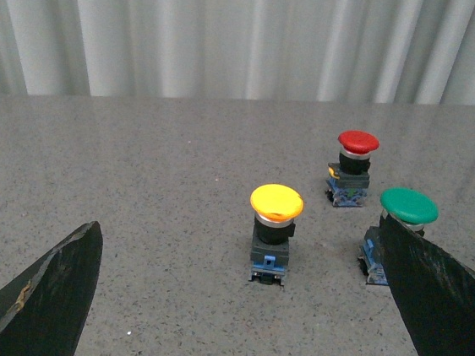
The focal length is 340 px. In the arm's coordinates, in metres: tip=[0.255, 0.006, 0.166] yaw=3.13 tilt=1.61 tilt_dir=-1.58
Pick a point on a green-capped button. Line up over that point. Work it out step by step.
Green-capped button: at (408, 204)
Where the gripper would land: below the picture
Gap right in the picture ≈ 0.141 m
Gap up in the picture ≈ 0.119 m
Picture right, in the arm's axes = (cos(yaw), sin(yaw)) = (cos(3.13), sin(3.13)) = (-1.000, 0.012)
Picture up, in the arm's axes = (-sin(yaw), cos(yaw)) = (-0.012, -1.000)
Move = gap right × picture right + gap up × picture up = 0.141 × (-1.000, 0.012) + 0.119 × (-0.012, -1.000) = (-0.142, -0.117) m
Goal = tip + move = (0.255, 0.006) + (-0.142, -0.117) = (0.113, -0.111) m
Distance to move = √((-0.142)² + (-0.117)²) = 0.184 m
Lined up already (within 0.02 m)? 0.184 ≥ 0.02, so no
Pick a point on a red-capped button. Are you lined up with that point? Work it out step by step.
Red-capped button: at (359, 142)
Where the gripper would land: below the picture
Gap right in the picture ≈ 0.144 m
Gap up in the picture ≈ 0.219 m
Picture right, in the arm's axes = (cos(yaw), sin(yaw)) = (cos(3.13), sin(3.13)) = (-1.000, 0.012)
Picture up, in the arm's axes = (-sin(yaw), cos(yaw)) = (-0.012, -1.000)
Move = gap right × picture right + gap up × picture up = 0.144 × (-1.000, 0.012) + 0.219 × (-0.012, -1.000) = (-0.147, -0.217) m
Goal = tip + move = (0.255, 0.006) + (-0.147, -0.217) = (0.108, -0.211) m
Distance to move = √((-0.147)² + (-0.217)²) = 0.262 m
Lined up (within 0.02 m)? 0.262 ≥ 0.02, so no
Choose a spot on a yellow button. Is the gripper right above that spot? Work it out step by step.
Yellow button: at (276, 202)
Where the gripper would land: below the picture
Gap right in the picture ≈ 0.046 m
Gap up in the picture ≈ 0.124 m
Picture right, in the arm's axes = (cos(yaw), sin(yaw)) = (cos(3.13), sin(3.13)) = (-1.000, 0.012)
Picture up, in the arm's axes = (-sin(yaw), cos(yaw)) = (-0.012, -1.000)
Move = gap right × picture right + gap up × picture up = 0.046 × (-1.000, 0.012) + 0.124 × (-0.012, -1.000) = (-0.047, -0.123) m
Goal = tip + move = (0.255, 0.006) + (-0.047, -0.123) = (0.208, -0.117) m
Distance to move = √((-0.047)² + (-0.123)²) = 0.132 m
Lined up (within 0.02 m)? 0.132 ≥ 0.02, so no
